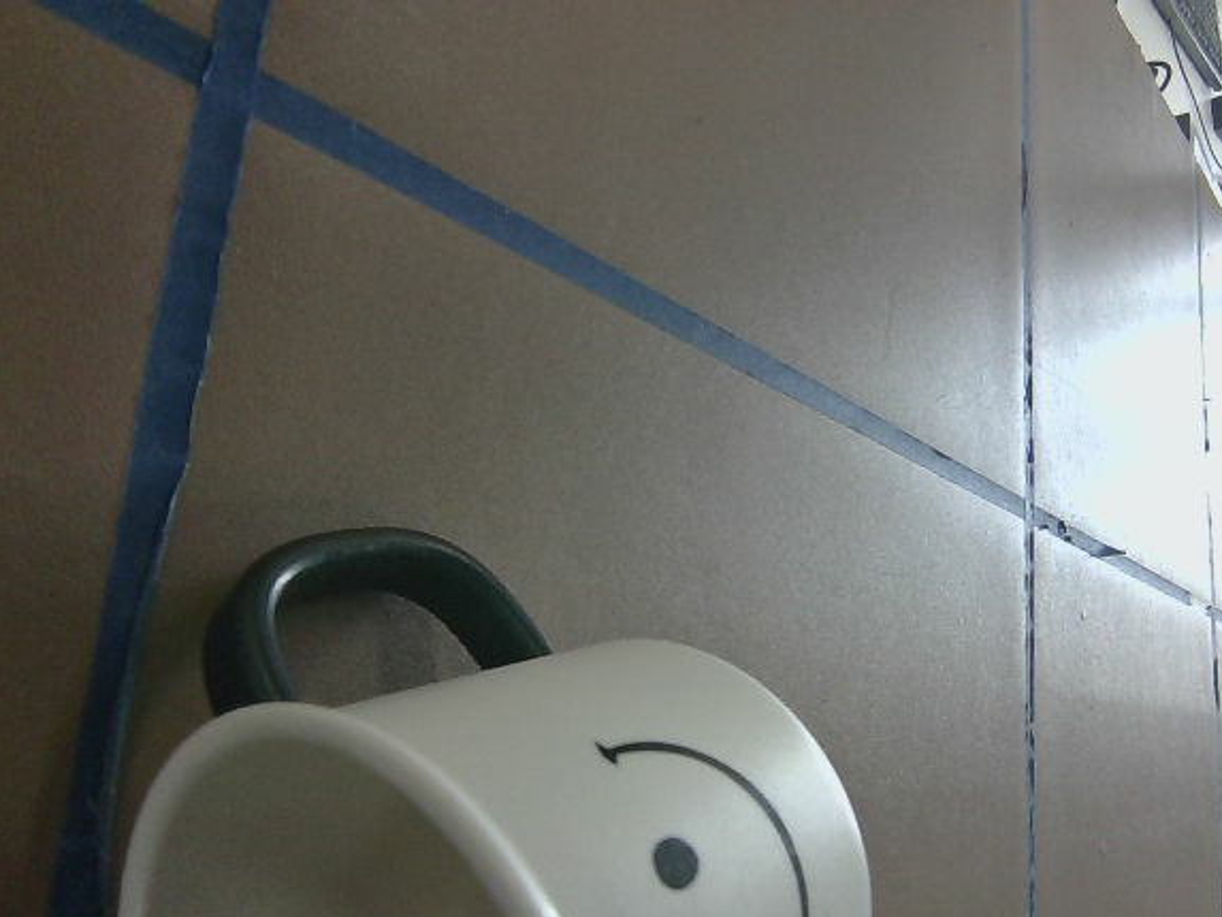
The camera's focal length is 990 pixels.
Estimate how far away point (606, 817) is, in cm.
13.1
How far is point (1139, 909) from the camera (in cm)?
57.3
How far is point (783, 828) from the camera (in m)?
0.157
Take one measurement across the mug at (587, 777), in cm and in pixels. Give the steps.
Physical span ≈ 11.1 cm
Edges: (158, 777), (837, 777)
Apparent span = 837 - 158 = 679 px
